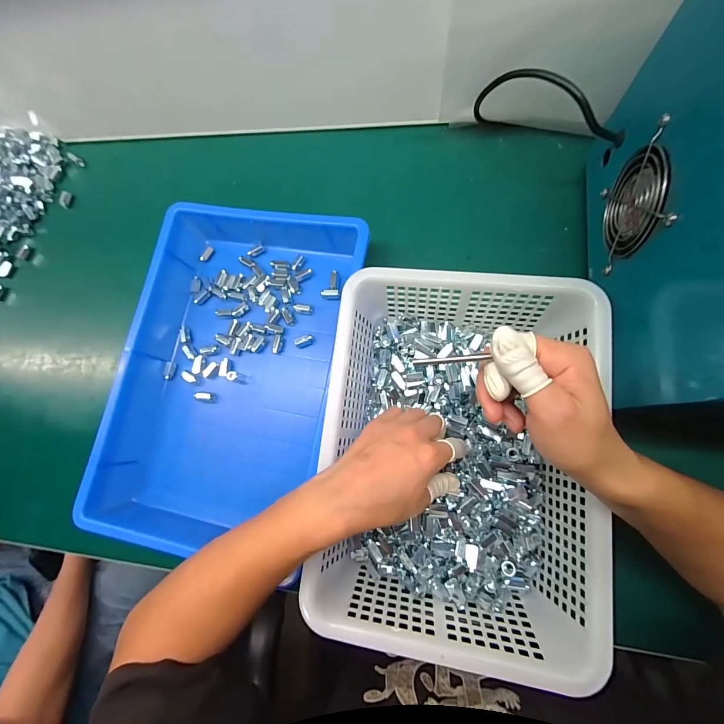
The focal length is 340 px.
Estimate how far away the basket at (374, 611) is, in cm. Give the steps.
Endpoints: (459, 273), (462, 671)
Real span ~ 37.2 cm
Span in the image = sqrt((462 - 459)**2 + (671 - 273)**2) = 398 px
Distance = focal length * real span / span in the image = 340 * 37.2 / 398 = 31.8 cm
